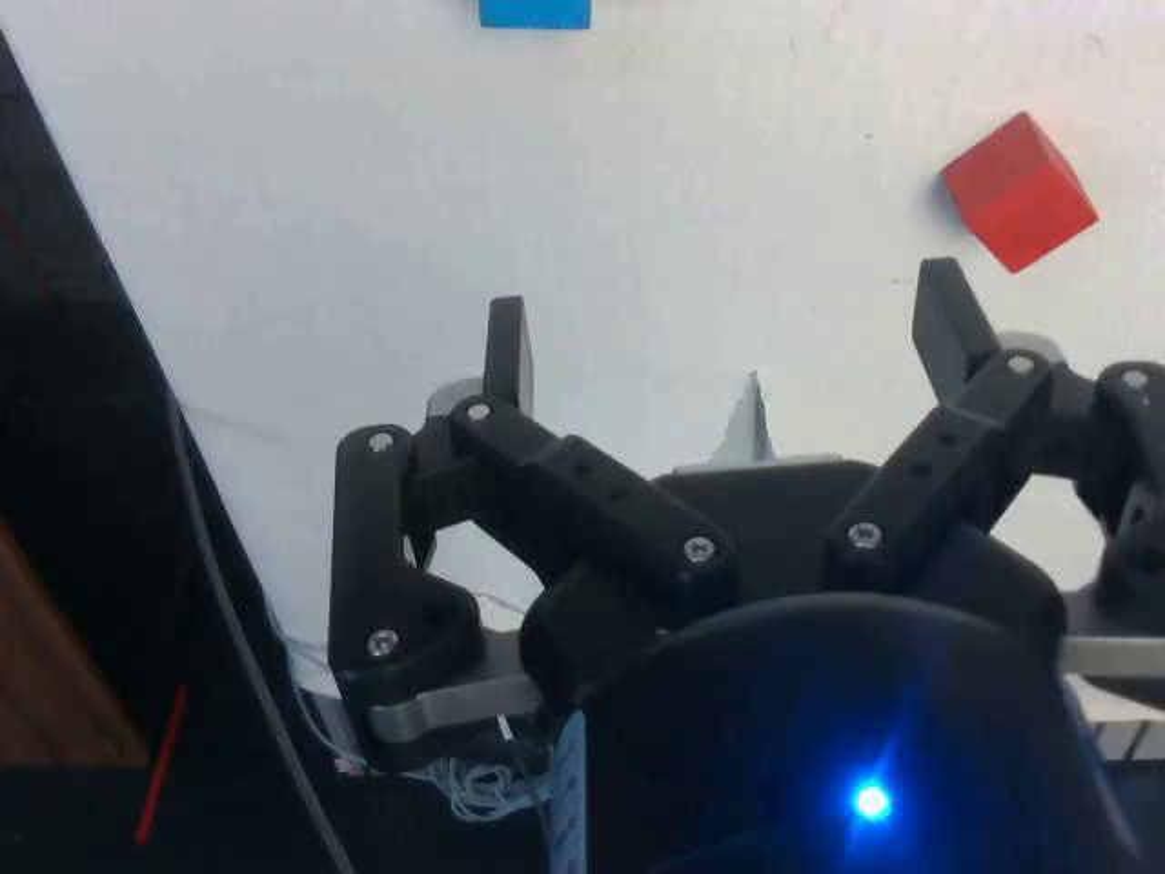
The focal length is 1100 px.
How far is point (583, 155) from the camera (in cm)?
58.9
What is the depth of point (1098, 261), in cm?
63.4
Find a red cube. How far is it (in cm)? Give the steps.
Location: (1016, 192)
Opposite edges: (982, 141), (1053, 247)
Size in pixels = √((1053 − 982)² + (247 − 141)²) = 128 px
True size ≈ 6.6 cm
Depth = focal length × true size ÷ size in pixels = 1100 × 6.6 ÷ 128 = 56.7 cm
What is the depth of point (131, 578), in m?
1.434
